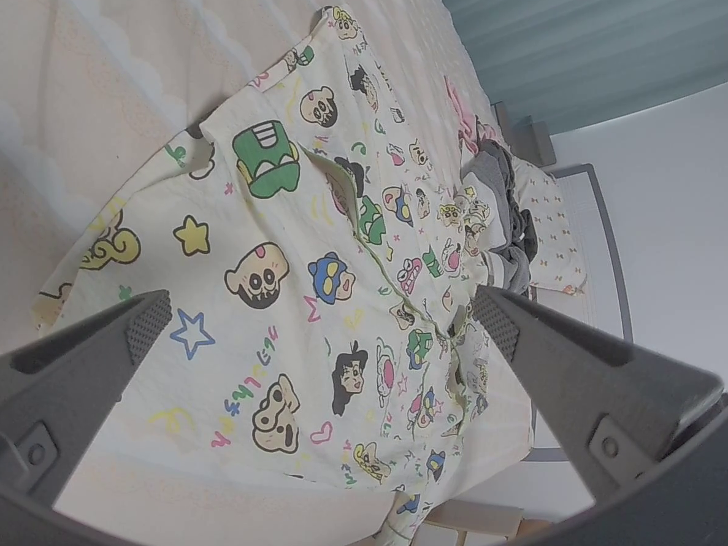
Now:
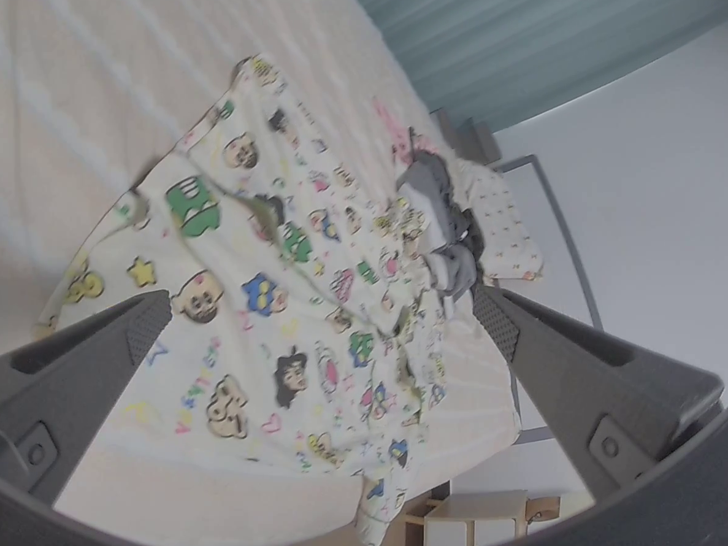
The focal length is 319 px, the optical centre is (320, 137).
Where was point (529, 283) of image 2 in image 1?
[568, 298]
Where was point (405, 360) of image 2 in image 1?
[456, 364]
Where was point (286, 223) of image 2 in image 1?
[362, 196]
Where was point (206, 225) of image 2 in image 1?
[280, 185]
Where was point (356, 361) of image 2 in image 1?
[412, 362]
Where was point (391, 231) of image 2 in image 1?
[456, 222]
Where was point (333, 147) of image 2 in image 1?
[409, 120]
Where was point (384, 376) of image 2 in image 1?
[435, 381]
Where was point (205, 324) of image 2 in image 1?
[263, 310]
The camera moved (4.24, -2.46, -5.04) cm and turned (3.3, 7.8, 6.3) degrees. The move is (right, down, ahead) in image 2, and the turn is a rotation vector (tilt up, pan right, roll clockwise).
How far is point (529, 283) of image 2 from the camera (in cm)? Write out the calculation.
In image 1: (568, 298)
Lens distortion: too large to triangulate
Depth ~ 130.5 cm
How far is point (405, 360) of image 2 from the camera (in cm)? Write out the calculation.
In image 1: (456, 364)
Lens distortion: too large to triangulate
Depth ~ 41.3 cm
